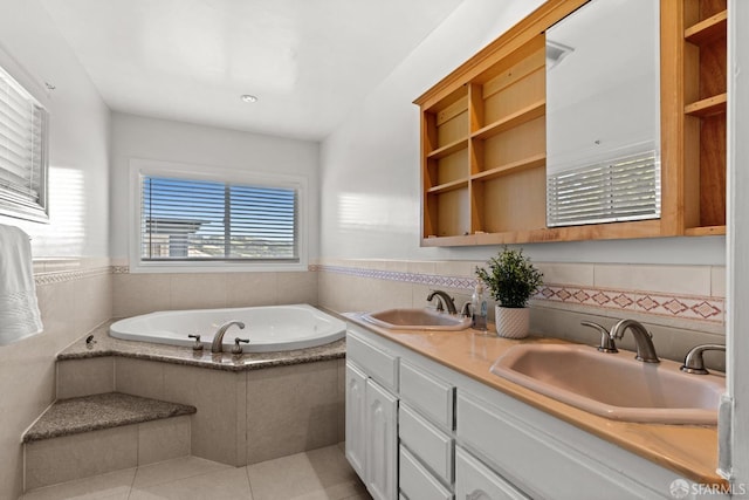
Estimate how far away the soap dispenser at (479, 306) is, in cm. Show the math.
Endpoints: (479, 281), (479, 330)
True span ≈ 21.5 cm
Span in the image = 330 − 281 = 49 px
Focal length ≈ 380 px
Distance = focal length × true span / span in the image = 380 × 21.5 / 49 = 166.7 cm
